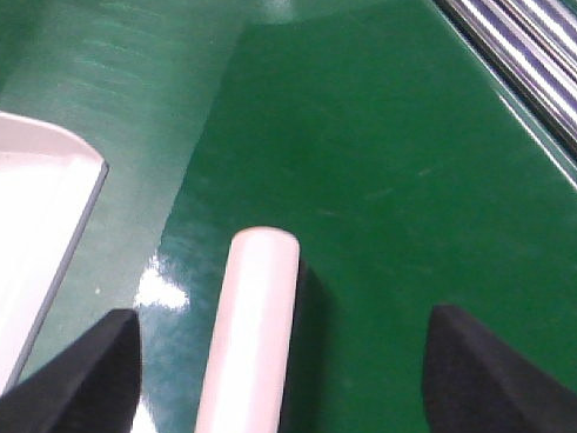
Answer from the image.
[request] For the log: distance between point column 455, row 260 and point column 67, row 218?
(a) 22.2 inches
(b) 9.7 inches
(c) 6.5 inches
(d) 14.7 inches
[reply] b
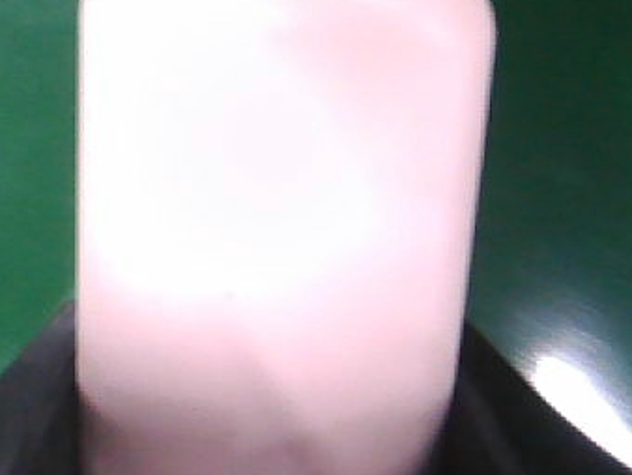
[request] For the log: distance between point column 90, row 382 and point column 444, row 343?
(a) 2.5 inches
(b) 1.5 inches
[reply] b
